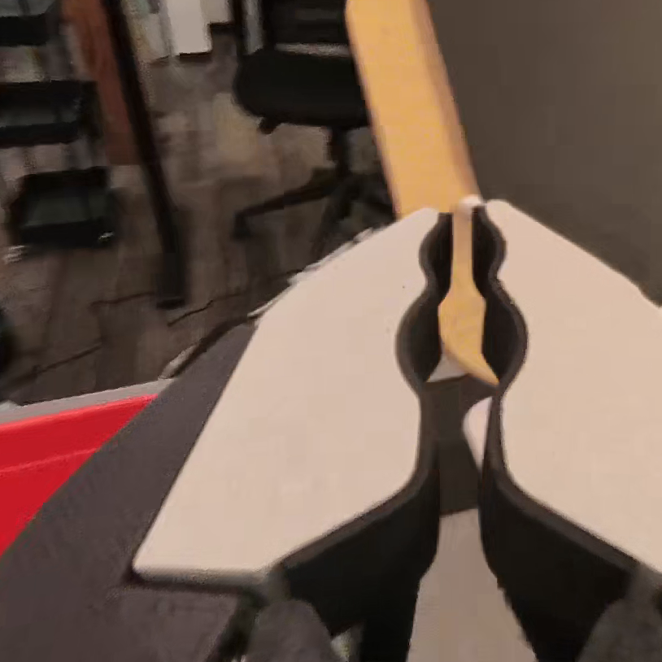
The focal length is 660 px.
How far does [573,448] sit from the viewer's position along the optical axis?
0.073 metres

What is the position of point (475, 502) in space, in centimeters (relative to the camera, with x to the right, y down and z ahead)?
(9.7, 11.0, 43.0)

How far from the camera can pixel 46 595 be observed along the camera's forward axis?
7.0cm

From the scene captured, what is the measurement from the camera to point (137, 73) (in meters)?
1.744

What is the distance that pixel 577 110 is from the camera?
0.308 meters

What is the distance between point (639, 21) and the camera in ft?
1.079

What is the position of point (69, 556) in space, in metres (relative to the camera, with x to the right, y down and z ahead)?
(-0.024, 0.021, 0.073)

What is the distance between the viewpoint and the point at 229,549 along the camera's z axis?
0.071 m

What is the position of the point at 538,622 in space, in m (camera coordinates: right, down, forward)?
(0.116, 0.159, 0.361)

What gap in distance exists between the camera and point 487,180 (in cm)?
29.5

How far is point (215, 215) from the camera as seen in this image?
230.7cm

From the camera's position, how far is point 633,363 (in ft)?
0.267
